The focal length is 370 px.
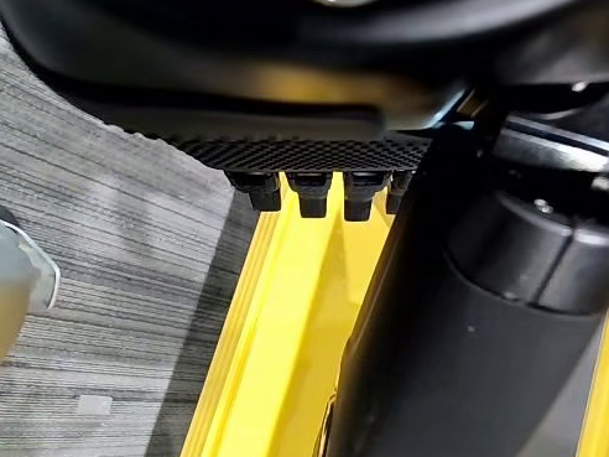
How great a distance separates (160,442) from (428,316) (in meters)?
0.731

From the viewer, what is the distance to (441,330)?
0.073 m

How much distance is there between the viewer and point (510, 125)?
2.43 inches

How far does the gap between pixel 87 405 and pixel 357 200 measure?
60.7cm

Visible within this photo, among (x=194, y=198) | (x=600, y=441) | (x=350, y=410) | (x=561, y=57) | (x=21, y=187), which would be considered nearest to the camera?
(x=561, y=57)

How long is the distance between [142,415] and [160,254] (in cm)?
26.8

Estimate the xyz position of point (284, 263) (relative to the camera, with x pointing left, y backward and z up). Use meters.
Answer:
(0.027, -0.517, -0.048)

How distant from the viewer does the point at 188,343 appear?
671 mm

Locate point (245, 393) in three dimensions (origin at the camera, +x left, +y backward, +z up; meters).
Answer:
(0.078, -0.501, -0.220)

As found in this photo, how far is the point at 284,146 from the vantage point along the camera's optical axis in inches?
3.60

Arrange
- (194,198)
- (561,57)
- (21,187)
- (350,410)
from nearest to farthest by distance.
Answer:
(561,57) → (350,410) → (21,187) → (194,198)

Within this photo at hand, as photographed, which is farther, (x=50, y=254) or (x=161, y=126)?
(x=50, y=254)

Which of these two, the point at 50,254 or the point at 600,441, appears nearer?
the point at 600,441

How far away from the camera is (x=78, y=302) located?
567 millimetres

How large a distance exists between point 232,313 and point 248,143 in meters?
0.494

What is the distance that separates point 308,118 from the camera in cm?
6.7

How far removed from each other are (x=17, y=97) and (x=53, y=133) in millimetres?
53

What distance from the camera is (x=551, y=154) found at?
0.206 ft

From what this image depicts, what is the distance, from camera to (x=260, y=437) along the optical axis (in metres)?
0.522

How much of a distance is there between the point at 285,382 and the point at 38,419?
34.3cm

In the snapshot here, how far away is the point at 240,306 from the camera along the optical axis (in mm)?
535

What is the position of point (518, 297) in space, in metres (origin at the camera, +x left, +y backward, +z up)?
(-0.039, -0.064, -0.013)

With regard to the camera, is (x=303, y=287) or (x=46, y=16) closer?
(x=46, y=16)
